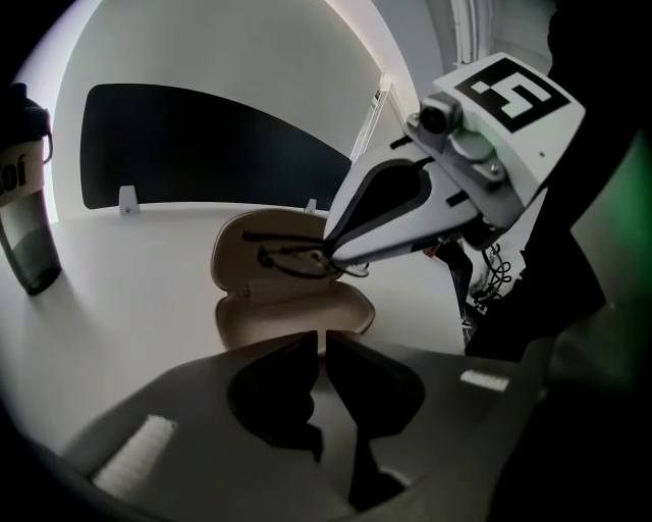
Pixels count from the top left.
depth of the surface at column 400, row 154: 9.3 centimetres
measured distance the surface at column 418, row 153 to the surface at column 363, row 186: 4.7 centimetres
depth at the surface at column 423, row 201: 8.2 centimetres
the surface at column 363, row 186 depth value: 10.7 centimetres
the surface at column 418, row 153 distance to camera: 8.6 centimetres
